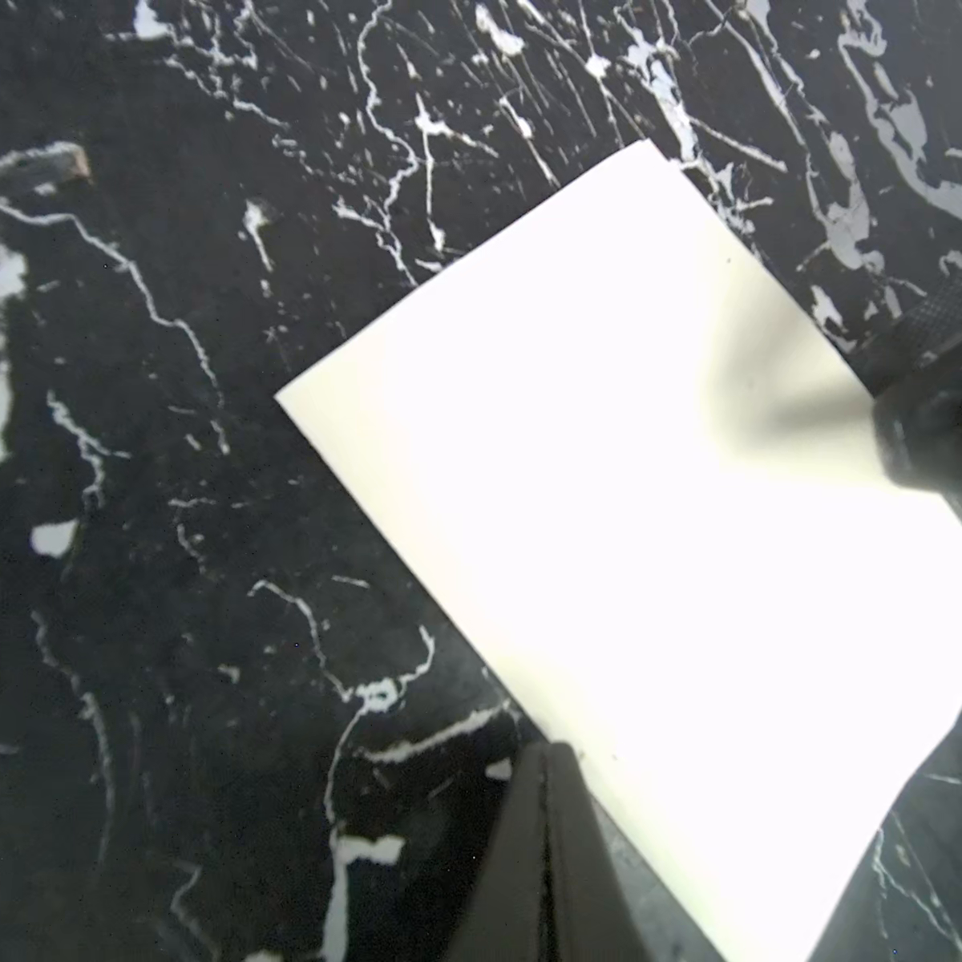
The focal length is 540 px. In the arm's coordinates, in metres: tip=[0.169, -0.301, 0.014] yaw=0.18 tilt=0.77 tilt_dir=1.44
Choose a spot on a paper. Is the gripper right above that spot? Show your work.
Paper: pixel (589, 426)
Where the gripper would land: (543, 766)
Offset right in the image ≈ 0.009 m
Offset up in the image ≈ 0.062 m
Image right, in the arm's axes = (cos(yaw), sin(yaw)) = (cos(0.18), sin(0.18)) = (0.984, 0.179)
Image up, in the arm's axes = (-sin(yaw), cos(yaw)) = (-0.179, 0.984)
Move = offset right × image right + offset up × image up = 0.009 × (0.984, 0.179) + 0.062 × (-0.179, 0.984) = (-0.002, 0.063) m
Goal = tip + move = (0.169, -0.301) + (-0.002, 0.063) = (0.167, -0.238) m
Length of the move = √((-0.002)² + 0.063²) = 0.063 m
Lined up (within 0.02 m)? 0.063 ≥ 0.02, so no
